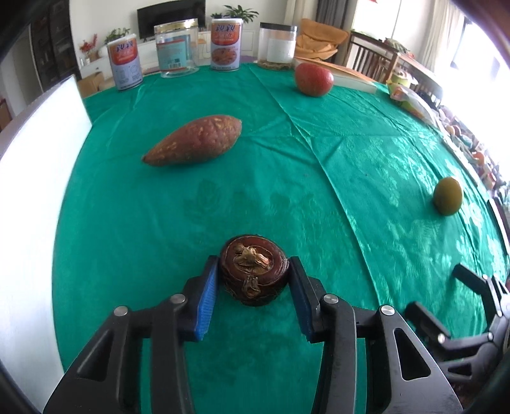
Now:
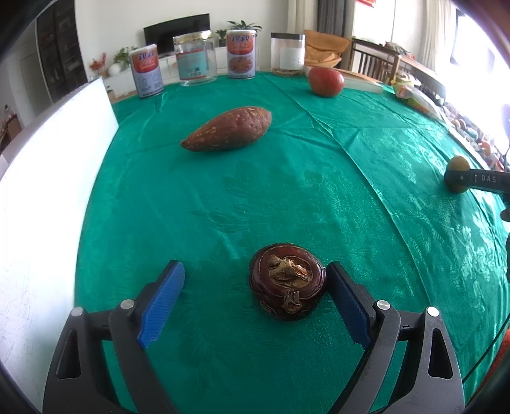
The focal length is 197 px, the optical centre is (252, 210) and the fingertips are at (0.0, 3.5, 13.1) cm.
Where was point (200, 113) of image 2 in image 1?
[171, 114]
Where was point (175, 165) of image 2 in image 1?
[138, 180]
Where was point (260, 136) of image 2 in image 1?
[227, 149]
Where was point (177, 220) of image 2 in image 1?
[136, 247]
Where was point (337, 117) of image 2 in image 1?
[320, 122]
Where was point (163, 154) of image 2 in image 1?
[128, 166]
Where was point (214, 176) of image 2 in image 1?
[174, 198]
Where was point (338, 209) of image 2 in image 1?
[302, 242]
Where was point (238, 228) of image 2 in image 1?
[192, 261]
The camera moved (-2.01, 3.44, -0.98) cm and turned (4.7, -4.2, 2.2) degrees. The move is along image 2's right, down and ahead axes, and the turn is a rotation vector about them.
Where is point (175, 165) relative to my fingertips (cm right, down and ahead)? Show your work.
In image 1: (138, 180)
Lens distortion: large, but it has little effect on this depth
Without the rotation = (138, 180) rotated by (-4.7, 4.2, -2.2) degrees = (157, 201)
Shift in y = 201 - 165 = 36 px
Pixels from centre = 201 - 210 = -9 px
Depth = (focal length × move down - pixels from centre × move ahead) / shift = (197 × 3.44 - (-9) × (-0.98)) / 36 = (677.68 - 8.82) / 36 = 668.86 / 36 = 18.6 cm
Right of the camera ≈ -7.9 cm
Down from the camera ≈ -4.6 cm
Offset = (right, down, depth) - fingertips = (-7.9, -4.6, 18.6) - (0.0, 3.5, 13.1) = (-7.9, -8.1, 5.5) cm
Between the fingers? no
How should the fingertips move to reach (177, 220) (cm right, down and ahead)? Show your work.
In image 1: (136, 247)
Lens distortion: too large to triangulate
Depth by eye ≈ 14.1 cm
Right of the camera ≈ -5.6 cm
Down from the camera ≈ 0.7 cm
Offset = (right, down, depth) - fingertips = (-5.6, 0.7, 14.1) - (0.0, 3.5, 13.1) = (-5.6, -2.8, 1.0) cm
Between the fingers? no
